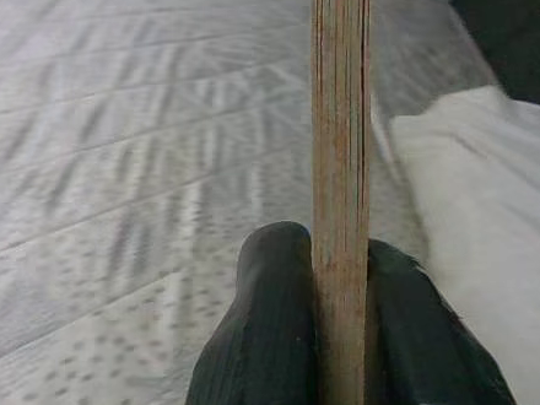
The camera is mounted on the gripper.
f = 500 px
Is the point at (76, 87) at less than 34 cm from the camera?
no
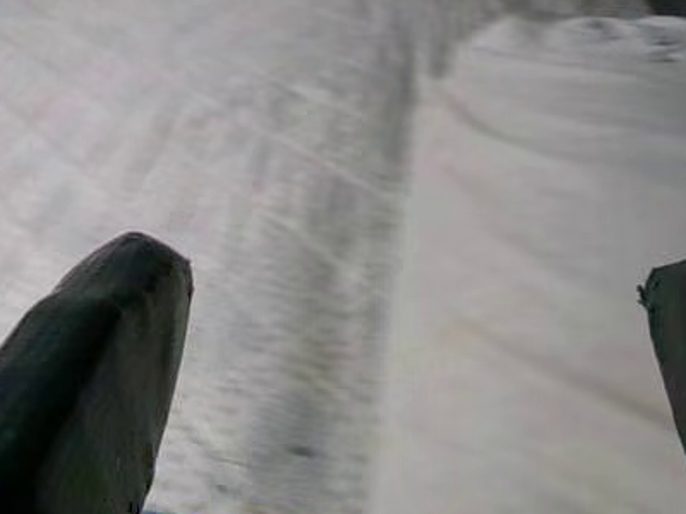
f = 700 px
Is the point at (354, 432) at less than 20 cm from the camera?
no
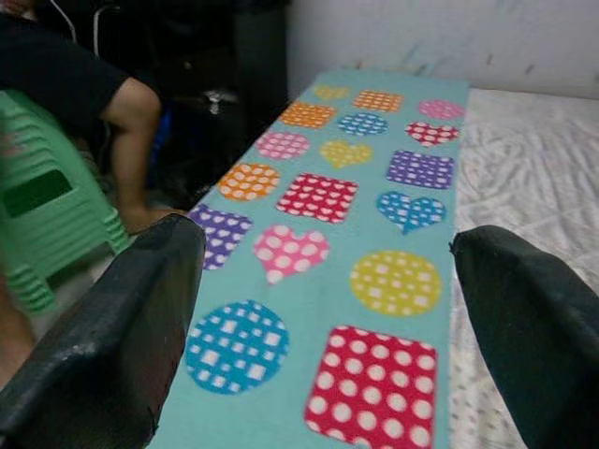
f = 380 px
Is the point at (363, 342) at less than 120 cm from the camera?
yes
